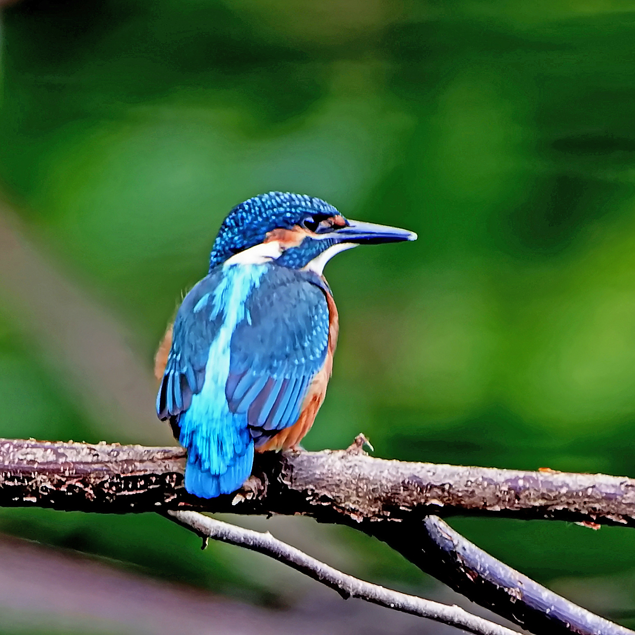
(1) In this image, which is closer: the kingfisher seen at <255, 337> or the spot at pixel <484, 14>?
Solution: The kingfisher seen at <255, 337>, it seems.
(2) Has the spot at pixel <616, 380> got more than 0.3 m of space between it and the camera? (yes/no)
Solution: Yes
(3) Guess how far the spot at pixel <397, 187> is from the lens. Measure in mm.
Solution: 703 mm from the camera.
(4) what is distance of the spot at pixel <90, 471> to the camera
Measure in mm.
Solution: The spot at pixel <90, 471> sits about 441 mm away.
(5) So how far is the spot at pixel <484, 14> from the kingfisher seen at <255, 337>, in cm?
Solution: About 30.9 cm, straight-line.
